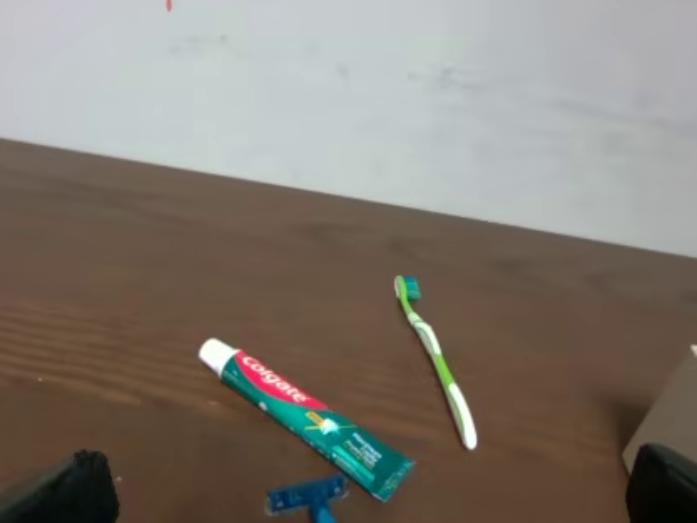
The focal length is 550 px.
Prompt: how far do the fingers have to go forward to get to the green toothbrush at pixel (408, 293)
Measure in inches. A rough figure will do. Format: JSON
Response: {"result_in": 13}

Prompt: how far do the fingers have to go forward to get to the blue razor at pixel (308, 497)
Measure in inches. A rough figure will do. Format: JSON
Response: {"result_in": 5}

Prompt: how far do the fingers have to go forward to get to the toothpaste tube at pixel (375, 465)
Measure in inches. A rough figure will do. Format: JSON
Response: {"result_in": 6}

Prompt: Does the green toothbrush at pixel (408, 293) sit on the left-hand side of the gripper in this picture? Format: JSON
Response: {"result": false}

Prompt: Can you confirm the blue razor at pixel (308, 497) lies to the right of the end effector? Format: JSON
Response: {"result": false}

